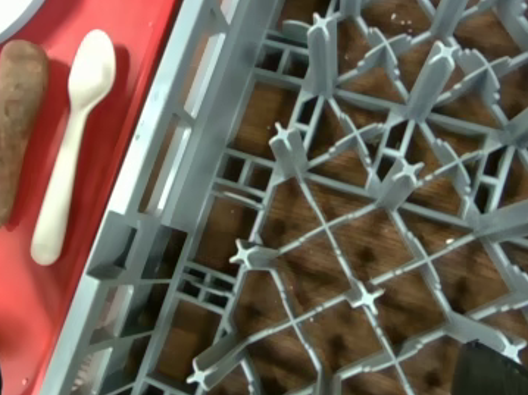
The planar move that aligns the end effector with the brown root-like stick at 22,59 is 5in left and 1in up.
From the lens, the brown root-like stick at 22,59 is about 12in away.
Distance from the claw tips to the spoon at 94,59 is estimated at 11in.
